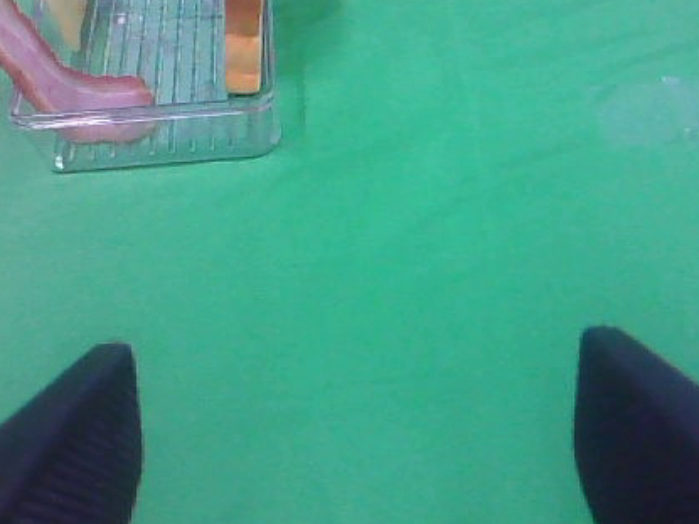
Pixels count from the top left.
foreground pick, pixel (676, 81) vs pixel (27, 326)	pixel (27, 326)
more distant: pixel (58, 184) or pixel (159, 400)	pixel (58, 184)
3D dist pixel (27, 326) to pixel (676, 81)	0.372m
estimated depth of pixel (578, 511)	0.352m
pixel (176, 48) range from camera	0.505m
